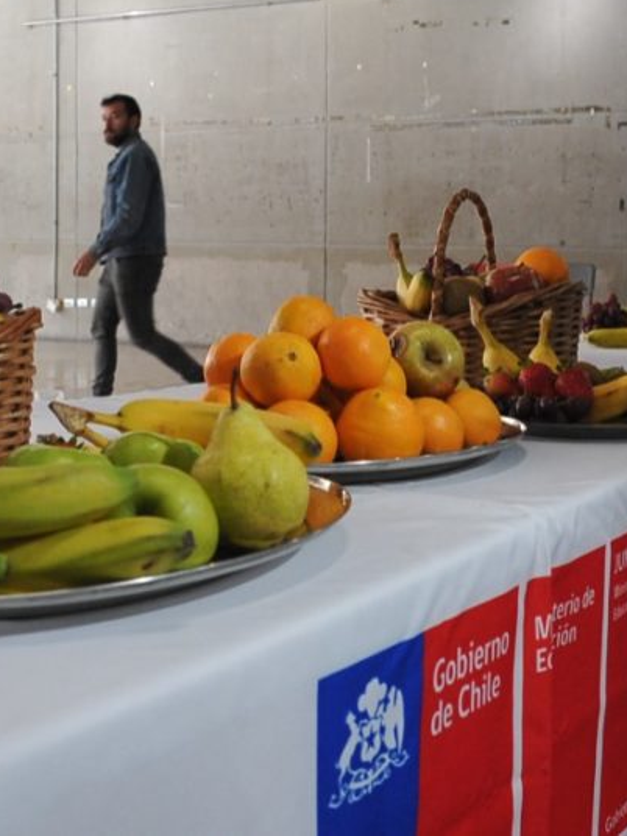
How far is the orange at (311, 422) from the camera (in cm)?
128.6
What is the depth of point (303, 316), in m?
1.414
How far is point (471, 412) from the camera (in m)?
1.431
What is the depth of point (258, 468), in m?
0.931
